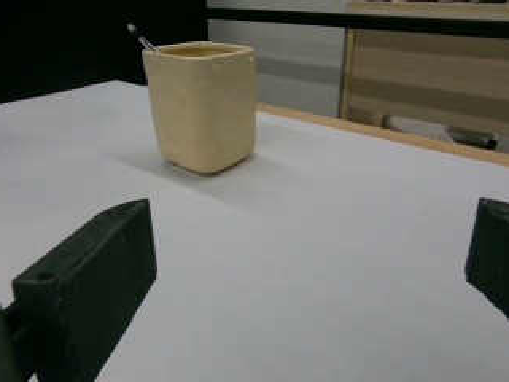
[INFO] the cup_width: 97 millimetres.
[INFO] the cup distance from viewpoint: 290 millimetres.
